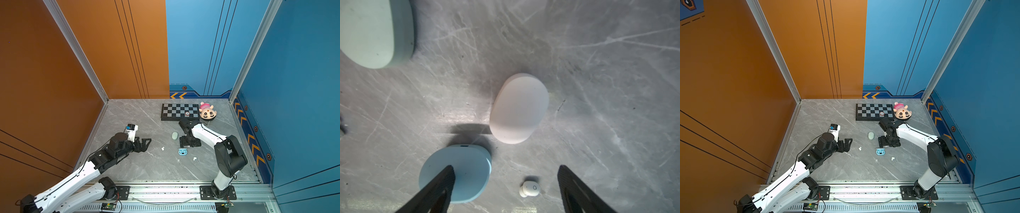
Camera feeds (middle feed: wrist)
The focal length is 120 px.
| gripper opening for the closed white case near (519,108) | 4.1 centimetres |
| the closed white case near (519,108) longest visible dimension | 5.9 centimetres |
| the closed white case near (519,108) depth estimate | 9.5 centimetres |
